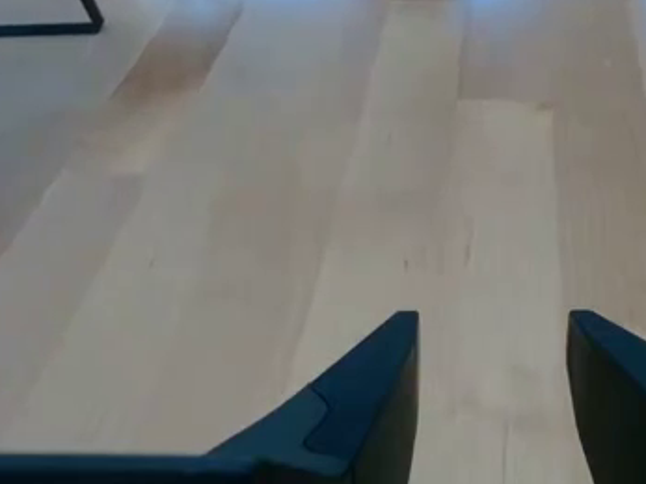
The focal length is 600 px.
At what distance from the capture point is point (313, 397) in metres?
0.072

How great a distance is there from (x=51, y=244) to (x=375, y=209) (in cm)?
13.7

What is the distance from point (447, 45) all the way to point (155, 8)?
7.61 inches

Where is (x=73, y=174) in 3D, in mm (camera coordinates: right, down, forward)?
(-114, -32, 305)

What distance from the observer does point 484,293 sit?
217mm

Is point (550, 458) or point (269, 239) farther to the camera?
point (269, 239)

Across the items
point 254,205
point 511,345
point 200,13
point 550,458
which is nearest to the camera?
point 550,458

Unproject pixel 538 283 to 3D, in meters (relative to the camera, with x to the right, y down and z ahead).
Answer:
(0.080, 0.016, 0.214)

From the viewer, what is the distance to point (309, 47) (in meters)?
0.344

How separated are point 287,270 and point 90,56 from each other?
0.699ft

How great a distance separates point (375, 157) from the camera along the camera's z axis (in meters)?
0.275

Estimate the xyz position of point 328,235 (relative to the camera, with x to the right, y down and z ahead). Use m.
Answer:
(0.003, -0.003, 0.250)

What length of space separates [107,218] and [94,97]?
0.316 feet

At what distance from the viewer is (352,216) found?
0.254m

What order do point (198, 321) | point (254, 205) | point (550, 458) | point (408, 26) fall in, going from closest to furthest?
point (550, 458) < point (198, 321) < point (254, 205) < point (408, 26)

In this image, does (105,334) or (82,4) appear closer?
(105,334)

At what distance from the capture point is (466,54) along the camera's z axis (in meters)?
0.314

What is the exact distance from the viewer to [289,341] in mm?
222

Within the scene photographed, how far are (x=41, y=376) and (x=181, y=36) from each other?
219 millimetres

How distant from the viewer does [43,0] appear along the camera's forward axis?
1.411 feet

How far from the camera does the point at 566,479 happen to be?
0.557 ft

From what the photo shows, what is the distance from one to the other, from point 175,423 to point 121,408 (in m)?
0.021

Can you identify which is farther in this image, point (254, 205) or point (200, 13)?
point (200, 13)
